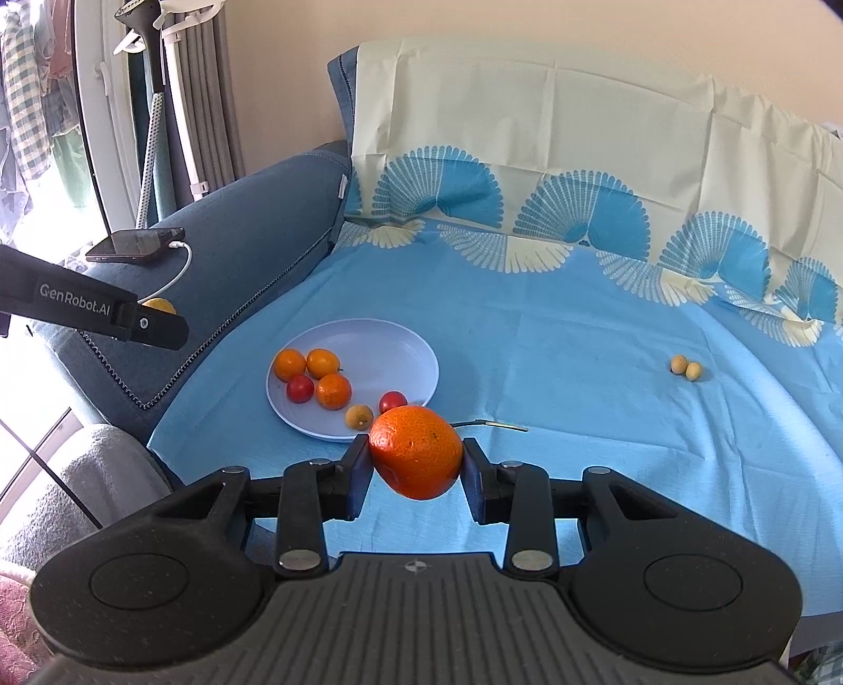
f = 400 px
Prompt: Within the frame, could more equal-width items be lined up side by side to the left of the phone at pixel 141,246 than to its right?
Response: no

Prompt: Looking from the camera, on which side of the phone at pixel 141,246 would you find the orange fruit at pixel 417,450, right or left?
Response: right

Prompt: If someone denied that the orange fruit at pixel 417,450 is farther from the camera than the phone at pixel 141,246, would they be wrong or right?
Response: right

Prompt: If you moved straight from the lens to each object at the same pace, which trip, to the orange fruit at pixel 417,450 or the phone at pixel 141,246, would be quicker?
Response: the orange fruit

